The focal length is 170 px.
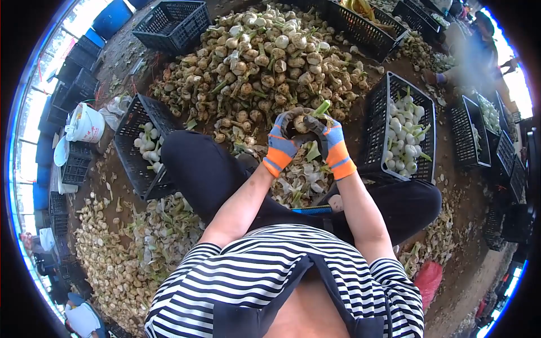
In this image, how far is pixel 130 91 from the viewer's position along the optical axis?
70.3 cm

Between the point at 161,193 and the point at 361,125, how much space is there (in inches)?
39.05

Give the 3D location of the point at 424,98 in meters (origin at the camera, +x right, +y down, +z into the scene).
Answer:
(0.672, -0.344, 0.502)

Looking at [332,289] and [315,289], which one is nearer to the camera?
[332,289]

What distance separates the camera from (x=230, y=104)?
728 millimetres

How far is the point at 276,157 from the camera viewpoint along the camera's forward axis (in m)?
0.381

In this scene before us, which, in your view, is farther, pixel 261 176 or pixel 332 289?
pixel 261 176

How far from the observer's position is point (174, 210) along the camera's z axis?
0.712 metres

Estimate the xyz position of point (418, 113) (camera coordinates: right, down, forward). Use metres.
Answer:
(0.651, -0.280, 0.551)

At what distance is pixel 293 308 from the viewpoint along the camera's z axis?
0.511ft

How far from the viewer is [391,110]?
1.955 ft

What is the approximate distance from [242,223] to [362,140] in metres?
0.638

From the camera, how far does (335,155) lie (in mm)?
353

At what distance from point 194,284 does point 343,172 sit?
0.342m

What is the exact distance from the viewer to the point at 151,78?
28.64 inches

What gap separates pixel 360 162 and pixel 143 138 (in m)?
1.100

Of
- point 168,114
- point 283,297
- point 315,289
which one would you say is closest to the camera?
point 283,297

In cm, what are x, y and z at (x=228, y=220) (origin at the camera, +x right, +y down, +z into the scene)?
(-10.3, 10.1, 35.8)

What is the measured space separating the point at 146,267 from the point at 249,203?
816 millimetres

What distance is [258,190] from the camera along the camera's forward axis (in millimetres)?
384

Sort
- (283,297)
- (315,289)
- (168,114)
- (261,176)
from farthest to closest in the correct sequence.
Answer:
(168,114) → (261,176) → (315,289) → (283,297)

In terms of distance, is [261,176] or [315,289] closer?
[315,289]

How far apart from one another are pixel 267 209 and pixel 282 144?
0.632 feet
